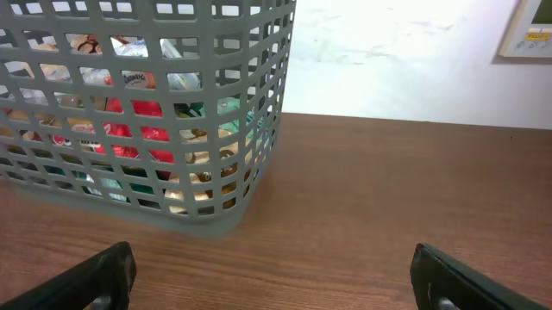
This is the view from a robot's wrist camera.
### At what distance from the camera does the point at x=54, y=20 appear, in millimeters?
Estimated at 173 mm.

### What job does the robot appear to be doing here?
Possibly picking up or placing items

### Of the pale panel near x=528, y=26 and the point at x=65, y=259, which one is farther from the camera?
The farther one is the pale panel near x=528, y=26.

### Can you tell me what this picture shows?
A gray plastic basket full of colorful packaged items sits on a brown wooden surface, with dark gripper fingers at the bottom edges and a pale surface behind.

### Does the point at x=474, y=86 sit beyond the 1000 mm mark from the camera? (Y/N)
N

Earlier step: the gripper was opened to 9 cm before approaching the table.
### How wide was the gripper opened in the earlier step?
9 cm

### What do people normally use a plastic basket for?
It is used for holding and carrying loose items.

